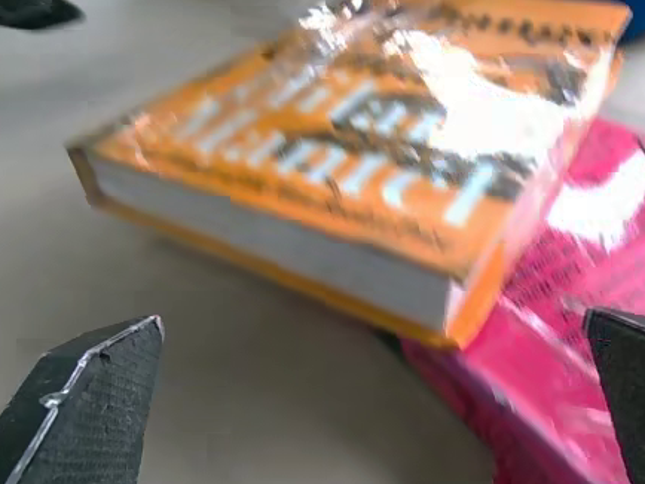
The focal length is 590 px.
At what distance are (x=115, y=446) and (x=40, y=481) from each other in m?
0.020

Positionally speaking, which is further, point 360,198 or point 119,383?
point 360,198

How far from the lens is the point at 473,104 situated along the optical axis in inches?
7.72

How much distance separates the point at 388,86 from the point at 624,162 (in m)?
0.092

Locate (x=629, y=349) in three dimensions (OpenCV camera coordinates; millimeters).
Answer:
(46, 16, 87)

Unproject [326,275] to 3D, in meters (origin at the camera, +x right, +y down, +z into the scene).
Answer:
(0.001, 0.009, 0.160)

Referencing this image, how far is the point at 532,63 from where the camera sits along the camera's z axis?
21.9 centimetres

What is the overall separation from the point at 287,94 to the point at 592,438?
14.7cm

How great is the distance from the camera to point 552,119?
0.610 ft

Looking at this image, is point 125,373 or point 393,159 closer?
point 125,373

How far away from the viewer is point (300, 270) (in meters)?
0.165

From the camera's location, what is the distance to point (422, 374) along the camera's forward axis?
17.2 centimetres

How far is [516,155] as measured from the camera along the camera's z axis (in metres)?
0.170

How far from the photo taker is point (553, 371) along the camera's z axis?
0.144m

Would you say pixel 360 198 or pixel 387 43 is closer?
pixel 360 198

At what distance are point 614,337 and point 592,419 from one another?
4.8 centimetres

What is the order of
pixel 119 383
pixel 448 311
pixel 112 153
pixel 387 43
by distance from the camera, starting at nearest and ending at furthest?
pixel 119 383, pixel 448 311, pixel 112 153, pixel 387 43

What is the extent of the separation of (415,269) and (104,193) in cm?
11.8

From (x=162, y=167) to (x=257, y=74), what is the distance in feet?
0.221

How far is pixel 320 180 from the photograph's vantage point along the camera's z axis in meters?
0.167

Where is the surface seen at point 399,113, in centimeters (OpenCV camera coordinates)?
(2.5, -4.2, 19.4)

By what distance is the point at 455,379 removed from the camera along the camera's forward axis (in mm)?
153

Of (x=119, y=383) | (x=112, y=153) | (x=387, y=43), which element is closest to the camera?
(x=119, y=383)
